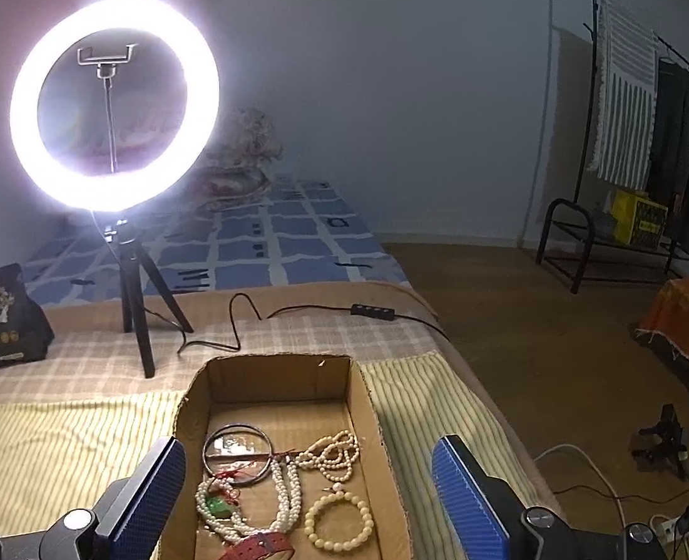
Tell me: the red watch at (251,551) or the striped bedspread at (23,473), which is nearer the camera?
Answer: The red watch is the nearer one.
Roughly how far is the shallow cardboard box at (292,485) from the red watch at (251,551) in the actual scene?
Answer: Roughly 4 in in a straight line.
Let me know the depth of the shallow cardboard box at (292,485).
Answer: The depth is 12 in.
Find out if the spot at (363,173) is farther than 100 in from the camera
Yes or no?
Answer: No
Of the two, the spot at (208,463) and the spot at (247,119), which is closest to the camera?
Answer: Closer: the spot at (208,463)
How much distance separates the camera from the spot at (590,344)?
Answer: The depth is 48 in.
